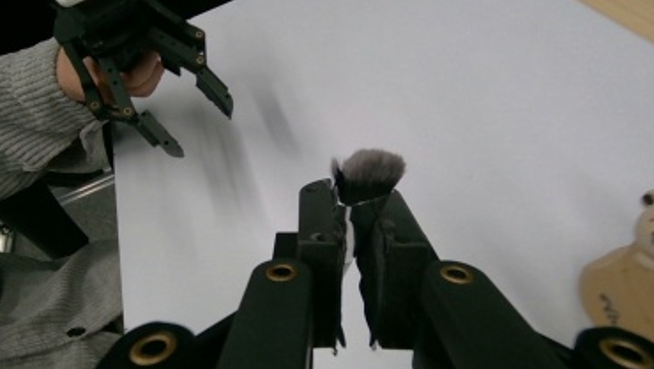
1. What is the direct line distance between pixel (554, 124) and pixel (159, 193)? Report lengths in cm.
35.4 centimeters
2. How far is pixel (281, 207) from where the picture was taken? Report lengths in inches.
12.9 inches
